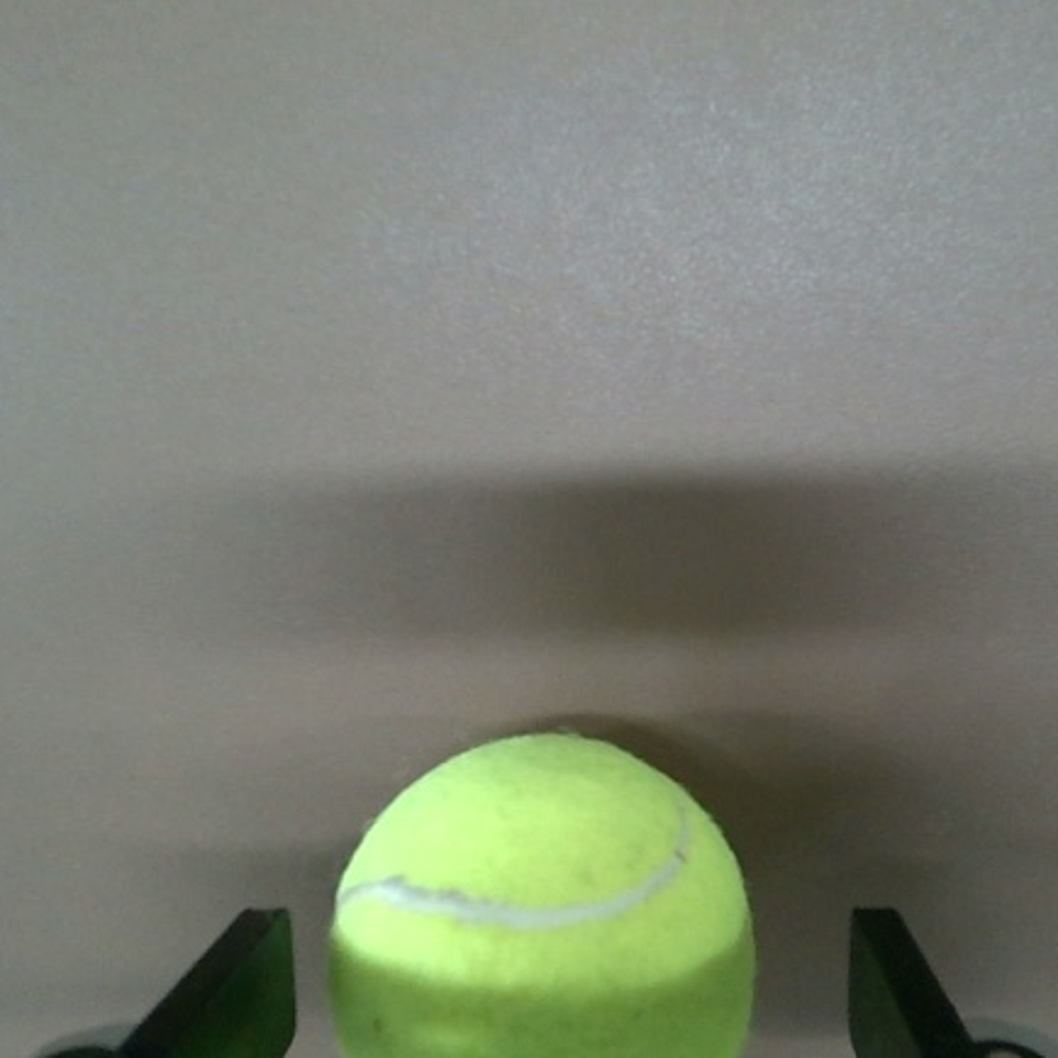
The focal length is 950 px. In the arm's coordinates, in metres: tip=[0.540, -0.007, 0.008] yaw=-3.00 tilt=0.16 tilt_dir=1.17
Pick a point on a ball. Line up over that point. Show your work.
Ball: at (544, 939)
Where the gripper would land: (574, 926)
Gap right in the picture ≈ 0.002 m
Gap up in the picture ≈ 0.020 m
Picture right, in the arm's axes = (cos(yaw), sin(yaw)) = (cos(-3.00), sin(-3.00)) = (-0.990, -0.141)
Picture up, in the arm's axes = (-sin(yaw), cos(yaw)) = (0.141, -0.990)
Move = gap right * picture right + gap up * picture up = 0.002 * (-0.990, -0.141) + 0.020 * (0.141, -0.990) = (0.001, -0.020) m
Goal = tip + move = (0.540, -0.007) + (0.001, -0.020) = (0.541, -0.027) m
Distance to move = sqrt(0.001^2 + (-0.020)^2) = 0.02002 m
Already lined up (within 0.02 m)? 0.02002 >= 0.02, so no
